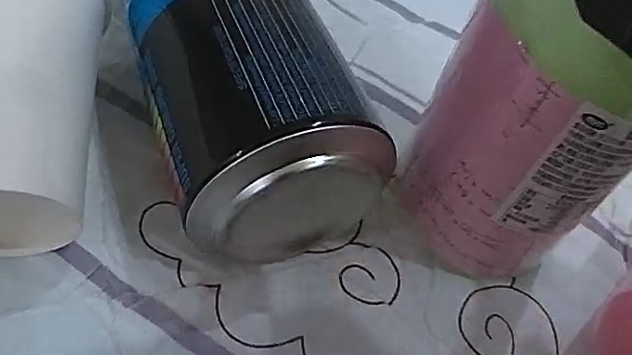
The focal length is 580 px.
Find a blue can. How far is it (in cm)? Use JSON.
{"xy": [277, 152], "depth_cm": 14.0}
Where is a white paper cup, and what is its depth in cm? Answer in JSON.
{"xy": [14, 10], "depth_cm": 15.0}
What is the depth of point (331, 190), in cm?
15.5
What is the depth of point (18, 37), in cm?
14.9
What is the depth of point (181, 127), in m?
0.155
